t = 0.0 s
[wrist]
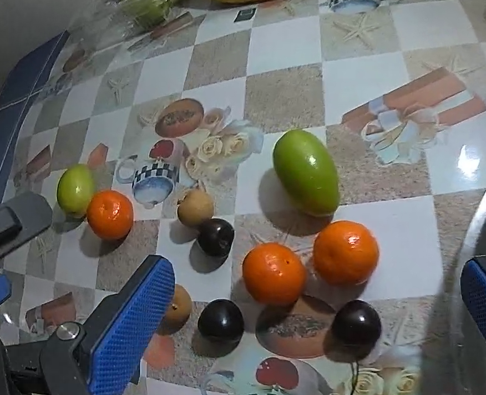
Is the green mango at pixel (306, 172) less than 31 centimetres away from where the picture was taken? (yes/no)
Yes.
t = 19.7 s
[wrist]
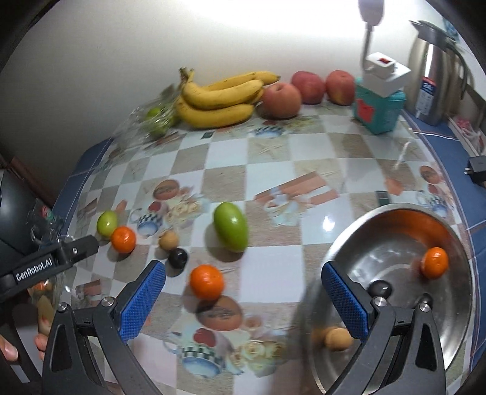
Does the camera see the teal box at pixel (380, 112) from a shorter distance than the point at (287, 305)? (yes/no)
No.
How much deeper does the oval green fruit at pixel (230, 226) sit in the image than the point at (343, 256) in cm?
3.3 centimetres.
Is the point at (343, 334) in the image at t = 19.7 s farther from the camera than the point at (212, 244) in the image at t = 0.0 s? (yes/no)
No.
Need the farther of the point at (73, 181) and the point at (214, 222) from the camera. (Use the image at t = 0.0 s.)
The point at (73, 181).
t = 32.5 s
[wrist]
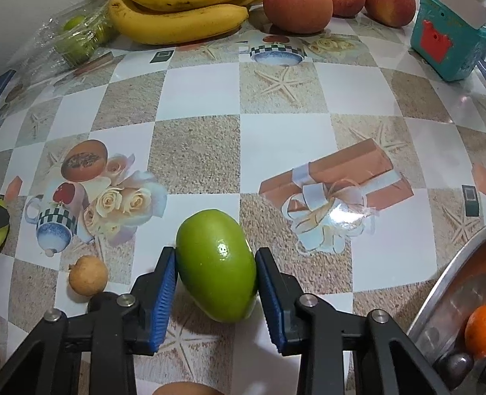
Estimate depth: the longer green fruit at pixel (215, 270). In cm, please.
9.9 centimetres.
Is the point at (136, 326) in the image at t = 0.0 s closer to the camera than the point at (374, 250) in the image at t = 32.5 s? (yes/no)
Yes.
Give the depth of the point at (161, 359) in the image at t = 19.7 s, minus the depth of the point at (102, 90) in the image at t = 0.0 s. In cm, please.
-22.4 centimetres.
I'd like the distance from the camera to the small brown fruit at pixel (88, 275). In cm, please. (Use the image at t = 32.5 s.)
11.9 centimetres.
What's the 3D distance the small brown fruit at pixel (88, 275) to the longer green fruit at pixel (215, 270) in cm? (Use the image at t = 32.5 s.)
8.2 centimetres.
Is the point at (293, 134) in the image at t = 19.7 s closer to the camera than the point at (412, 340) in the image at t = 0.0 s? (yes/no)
No.
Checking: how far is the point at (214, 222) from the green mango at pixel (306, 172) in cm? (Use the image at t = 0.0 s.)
7.0 centimetres.
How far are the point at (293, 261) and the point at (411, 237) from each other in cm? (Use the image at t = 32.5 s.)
8.1 centimetres.
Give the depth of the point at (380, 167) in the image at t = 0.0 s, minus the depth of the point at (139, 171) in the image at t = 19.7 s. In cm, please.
-12.2 centimetres.
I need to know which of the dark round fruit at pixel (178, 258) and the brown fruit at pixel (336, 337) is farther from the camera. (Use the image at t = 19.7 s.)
The dark round fruit.
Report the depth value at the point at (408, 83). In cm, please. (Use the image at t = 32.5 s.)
17.9 centimetres.
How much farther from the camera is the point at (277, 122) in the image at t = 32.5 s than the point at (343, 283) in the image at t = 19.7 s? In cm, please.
8.9 centimetres.
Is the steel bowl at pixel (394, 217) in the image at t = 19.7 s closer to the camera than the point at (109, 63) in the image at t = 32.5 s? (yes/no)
Yes.
